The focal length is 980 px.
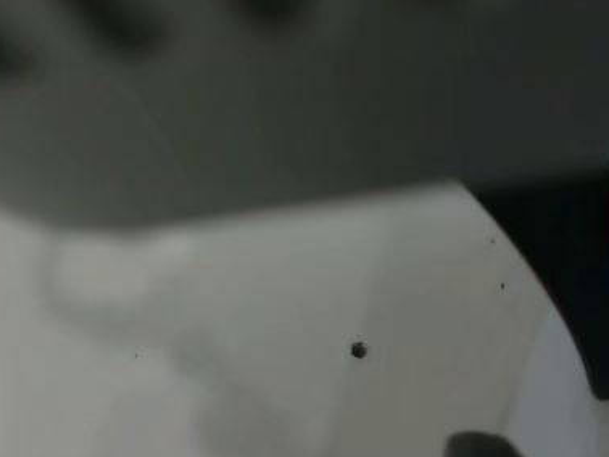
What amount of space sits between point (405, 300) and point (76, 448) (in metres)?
0.104

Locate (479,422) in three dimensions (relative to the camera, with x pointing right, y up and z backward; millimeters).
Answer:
(49, -54, -277)

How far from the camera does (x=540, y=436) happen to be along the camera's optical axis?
280 millimetres

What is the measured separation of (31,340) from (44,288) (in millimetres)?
16

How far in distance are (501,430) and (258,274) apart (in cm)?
8.3

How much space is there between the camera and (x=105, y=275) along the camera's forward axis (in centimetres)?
29.5

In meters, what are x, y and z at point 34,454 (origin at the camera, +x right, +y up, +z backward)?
(-0.078, -0.065, -0.279)

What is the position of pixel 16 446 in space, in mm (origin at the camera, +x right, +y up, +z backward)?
(-83, -63, -280)

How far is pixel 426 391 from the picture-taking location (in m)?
0.280

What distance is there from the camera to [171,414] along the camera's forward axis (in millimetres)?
282

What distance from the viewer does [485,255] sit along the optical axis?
0.294 m

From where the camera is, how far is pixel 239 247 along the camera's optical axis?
0.297 metres

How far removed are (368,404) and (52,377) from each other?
93mm

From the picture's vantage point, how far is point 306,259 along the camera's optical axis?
29.5 centimetres

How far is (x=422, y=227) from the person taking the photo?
0.296 metres

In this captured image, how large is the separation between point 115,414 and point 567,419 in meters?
0.129

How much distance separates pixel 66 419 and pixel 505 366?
0.416 feet

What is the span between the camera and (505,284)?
29.1 cm
